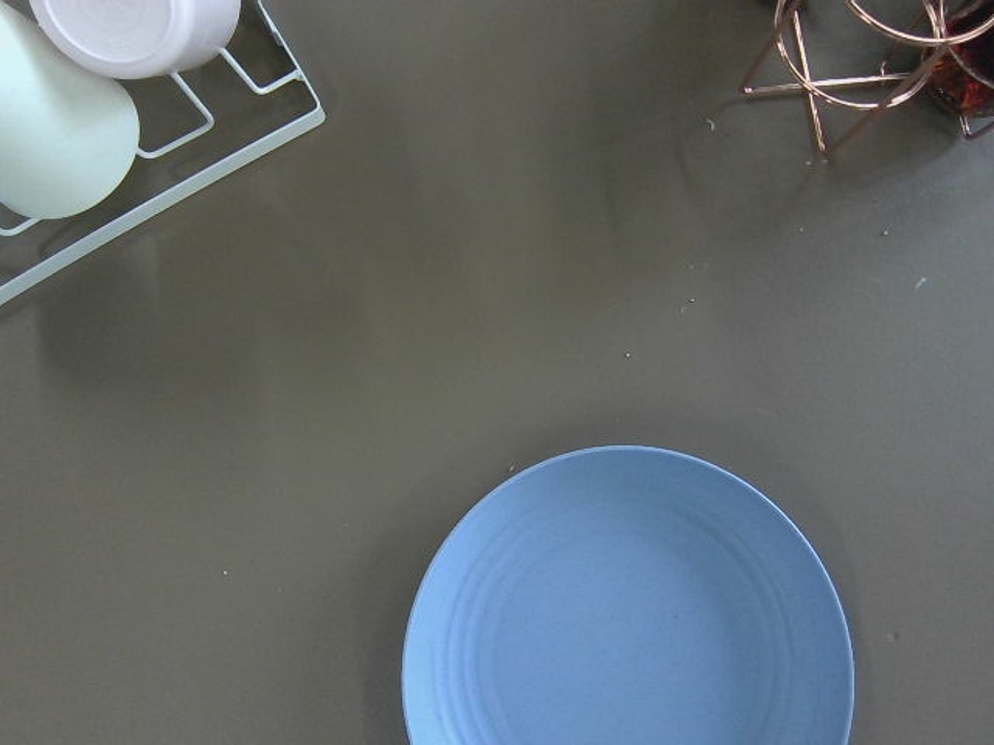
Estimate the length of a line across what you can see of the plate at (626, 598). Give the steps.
Actual size ≈ 21.5 cm
Edge pixels: (417, 595), (836, 595)
Apparent size = 836 - 417 = 419 px
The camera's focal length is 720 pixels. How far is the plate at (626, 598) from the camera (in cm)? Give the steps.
Depth = focal length × actual size / apparent size = 720 × 21.5 / 419 = 36.9 cm
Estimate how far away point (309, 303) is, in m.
0.407
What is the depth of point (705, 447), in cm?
40.5
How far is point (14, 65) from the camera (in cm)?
26.9
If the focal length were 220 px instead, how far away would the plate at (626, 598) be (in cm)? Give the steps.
Depth = focal length × actual size / apparent size = 220 × 21.5 / 419 = 11.3 cm
